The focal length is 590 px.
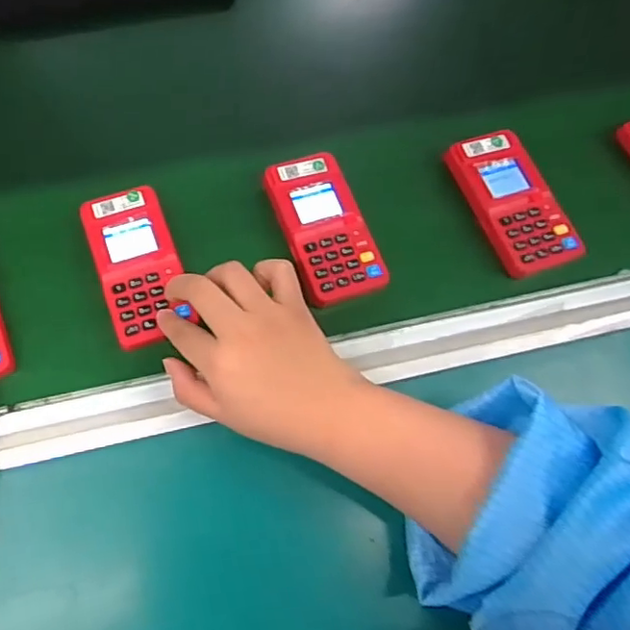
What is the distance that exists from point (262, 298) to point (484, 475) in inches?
6.24

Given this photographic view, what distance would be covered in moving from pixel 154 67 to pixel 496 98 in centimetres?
41.6

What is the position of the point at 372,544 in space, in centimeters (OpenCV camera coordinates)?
(3.0, 14.2, 41.3)

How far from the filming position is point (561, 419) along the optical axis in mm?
380

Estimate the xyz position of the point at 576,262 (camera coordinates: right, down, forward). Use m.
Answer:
(0.198, -0.047, 0.511)

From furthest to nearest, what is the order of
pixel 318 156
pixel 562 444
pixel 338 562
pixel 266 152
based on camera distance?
1. pixel 266 152
2. pixel 318 156
3. pixel 338 562
4. pixel 562 444

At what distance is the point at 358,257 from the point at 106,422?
226 mm

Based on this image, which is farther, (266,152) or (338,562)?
(266,152)

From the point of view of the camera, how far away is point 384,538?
0.410 meters

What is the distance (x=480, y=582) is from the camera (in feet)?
1.199

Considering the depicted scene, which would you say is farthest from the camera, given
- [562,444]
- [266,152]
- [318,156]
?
[266,152]

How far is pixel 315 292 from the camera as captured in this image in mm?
454

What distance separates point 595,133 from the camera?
0.569 meters

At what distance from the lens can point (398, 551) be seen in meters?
0.409

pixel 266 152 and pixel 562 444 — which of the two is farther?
pixel 266 152

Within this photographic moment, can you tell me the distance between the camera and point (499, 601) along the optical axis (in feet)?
1.191

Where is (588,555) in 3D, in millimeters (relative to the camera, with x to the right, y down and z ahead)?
(129, 115, 345)

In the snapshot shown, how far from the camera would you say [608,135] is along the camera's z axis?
0.569m

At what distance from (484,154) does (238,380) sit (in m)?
0.302

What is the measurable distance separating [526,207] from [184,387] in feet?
1.037

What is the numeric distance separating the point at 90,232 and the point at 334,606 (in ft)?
0.997

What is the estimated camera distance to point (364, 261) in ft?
1.541

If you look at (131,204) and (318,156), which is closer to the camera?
(131,204)
